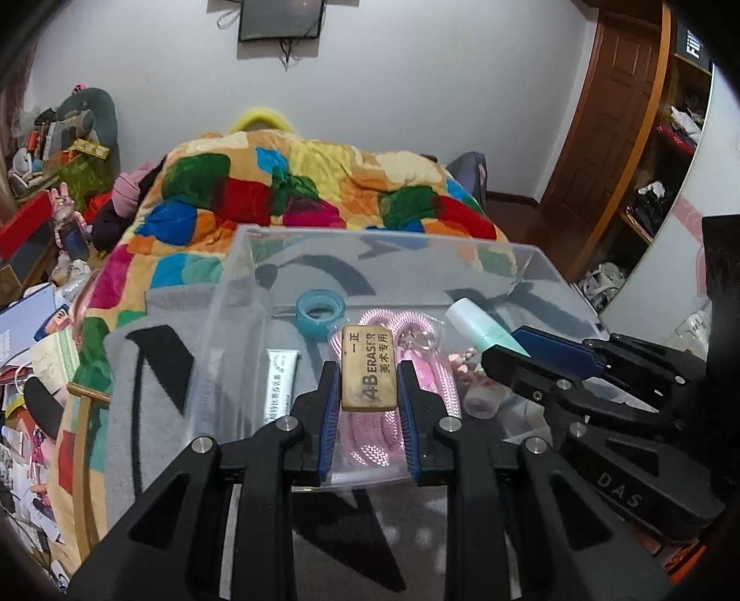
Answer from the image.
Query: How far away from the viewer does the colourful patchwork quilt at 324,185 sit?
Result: 69.0 cm.
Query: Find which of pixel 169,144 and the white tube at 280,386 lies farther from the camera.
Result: Pixel 169,144.
